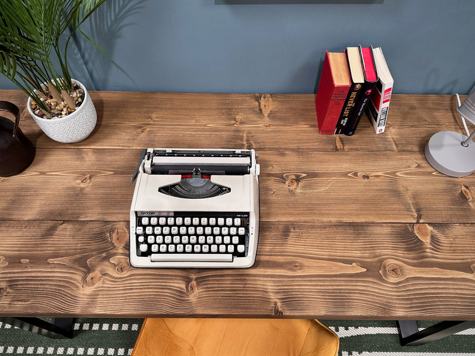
For a two-finger grasp, how wide is the vintage typewriter? Answer: 11.8 inches
What is the Euclidean distance between the typewriter keyboard at (193, 236) and the white patterned plant pot at (70, 121)? Answer: 17.8 inches
Ignore everything else; how wide is the white patterned plant pot? Answer: 6.6 inches
Length of the typewriter keyboard (longest side)? Answer: 10.6 inches
